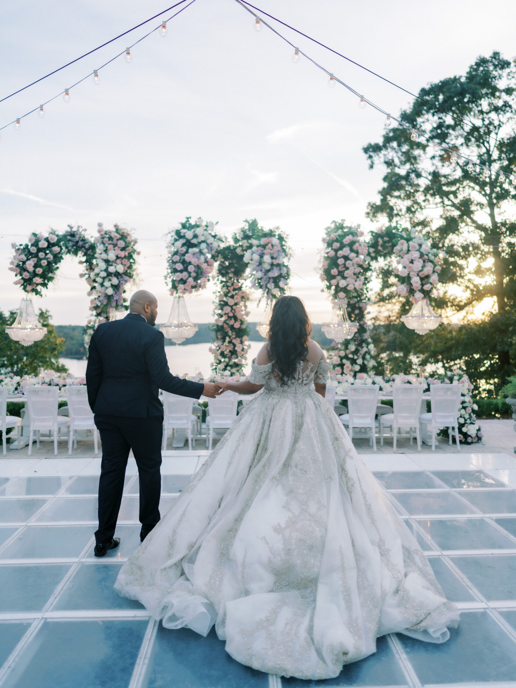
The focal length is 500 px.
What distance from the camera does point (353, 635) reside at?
1988mm

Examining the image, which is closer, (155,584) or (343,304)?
(155,584)

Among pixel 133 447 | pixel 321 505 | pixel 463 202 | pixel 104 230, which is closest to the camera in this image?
pixel 321 505

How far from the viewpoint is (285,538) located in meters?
2.31

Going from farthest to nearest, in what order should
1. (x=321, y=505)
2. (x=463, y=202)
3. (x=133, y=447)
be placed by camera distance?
(x=463, y=202) → (x=133, y=447) → (x=321, y=505)

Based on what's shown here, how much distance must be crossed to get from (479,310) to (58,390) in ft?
38.5

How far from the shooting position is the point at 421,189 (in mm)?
14641

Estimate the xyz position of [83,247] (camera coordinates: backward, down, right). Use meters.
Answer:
(-7.23, -1.40, -2.55)

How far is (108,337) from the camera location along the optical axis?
2.91m

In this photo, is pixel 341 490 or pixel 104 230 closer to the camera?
pixel 341 490

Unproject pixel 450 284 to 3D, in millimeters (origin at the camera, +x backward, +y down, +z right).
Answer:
(-13977, -1687, 5440)

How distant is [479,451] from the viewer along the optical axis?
6504mm

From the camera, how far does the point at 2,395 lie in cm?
638

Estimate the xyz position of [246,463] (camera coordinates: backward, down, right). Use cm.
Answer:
(-267, 64, -6)

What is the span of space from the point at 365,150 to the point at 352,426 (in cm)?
1098

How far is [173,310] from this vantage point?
7070mm

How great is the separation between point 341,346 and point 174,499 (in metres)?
4.95

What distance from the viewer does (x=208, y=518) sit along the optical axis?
103 inches

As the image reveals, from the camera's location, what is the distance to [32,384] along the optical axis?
7.36 metres

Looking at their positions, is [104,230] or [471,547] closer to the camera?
[471,547]

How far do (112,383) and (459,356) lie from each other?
42.0 feet

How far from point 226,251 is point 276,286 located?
1062mm

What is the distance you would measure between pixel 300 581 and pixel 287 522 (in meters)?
0.26
